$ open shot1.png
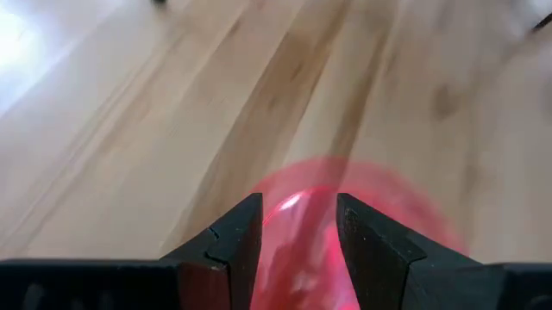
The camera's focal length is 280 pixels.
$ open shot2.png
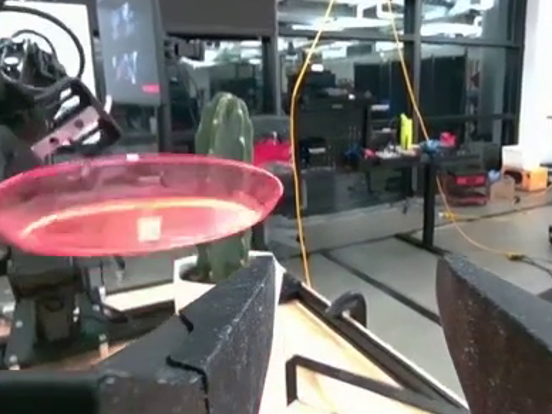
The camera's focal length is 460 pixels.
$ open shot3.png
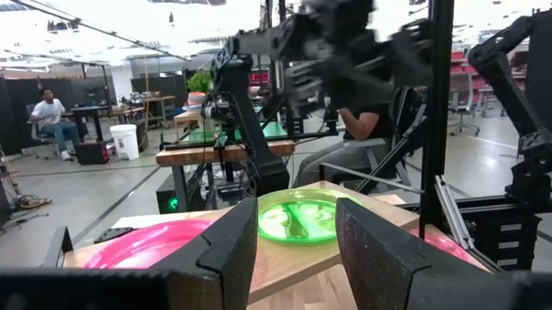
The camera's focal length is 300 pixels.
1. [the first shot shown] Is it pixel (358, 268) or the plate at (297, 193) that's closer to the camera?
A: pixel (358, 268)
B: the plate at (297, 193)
A
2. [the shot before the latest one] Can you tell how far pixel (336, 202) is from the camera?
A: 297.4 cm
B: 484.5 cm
B
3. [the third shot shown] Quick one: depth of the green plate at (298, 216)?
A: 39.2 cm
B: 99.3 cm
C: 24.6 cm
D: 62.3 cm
A
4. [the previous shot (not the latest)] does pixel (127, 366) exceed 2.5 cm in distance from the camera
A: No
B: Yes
B
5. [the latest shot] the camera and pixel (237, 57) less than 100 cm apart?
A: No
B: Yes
B
